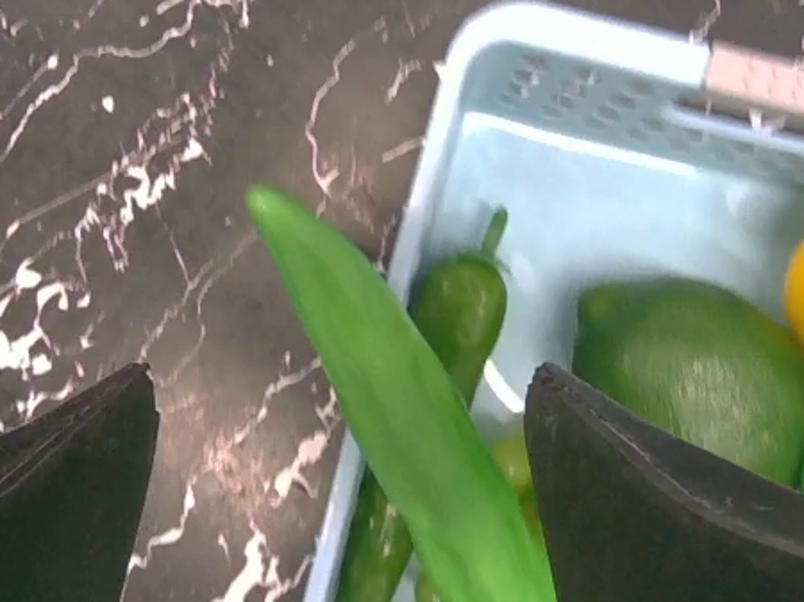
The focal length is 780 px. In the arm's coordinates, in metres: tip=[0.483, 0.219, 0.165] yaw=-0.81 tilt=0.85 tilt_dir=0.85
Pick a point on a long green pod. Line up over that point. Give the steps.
Long green pod: pixel (401, 408)
Spot straight below the gripper: (352, 356)
Error right in the image ~ 0.011 m
Error up in the image ~ -0.013 m
Image right, in the arm's axes = (cos(yaw), sin(yaw)) = (cos(-0.81), sin(-0.81)) = (0.689, -0.724)
Image up, in the arm's axes = (-sin(yaw), cos(yaw)) = (0.724, 0.689)
Move = error right * image right + error up * image up = 0.011 * (0.689, -0.724) + (-0.013) * (0.724, 0.689) = (-0.002, -0.017) m
Target = tip + move = (0.483, 0.219) + (-0.002, -0.017) = (0.481, 0.202) m
Length of the move = sqrt((-0.002)**2 + (-0.017)**2) = 0.017 m
Lined up before the move (within 0.02 m)? 0.017 < 0.02, so yes
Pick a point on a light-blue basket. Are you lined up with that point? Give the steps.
Light-blue basket: pixel (665, 149)
Spot straight below the gripper: (352, 356)
Error right in the image ~ 0.100 m
Error up in the image ~ 0.059 m
Image right, in the arm's axes = (cos(yaw), sin(yaw)) = (cos(-0.81), sin(-0.81)) = (0.689, -0.724)
Image up, in the arm's axes = (-sin(yaw), cos(yaw)) = (0.724, 0.689)
Move = error right * image right + error up * image up = 0.100 * (0.689, -0.724) + 0.059 * (0.724, 0.689) = (0.112, -0.032) m
Target = tip + move = (0.483, 0.219) + (0.112, -0.032) = (0.595, 0.187) m
Length of the move = sqrt(0.112**2 + (-0.032)**2) = 0.116 m
Lined up (within 0.02 m)? 0.116 >= 0.02, so no
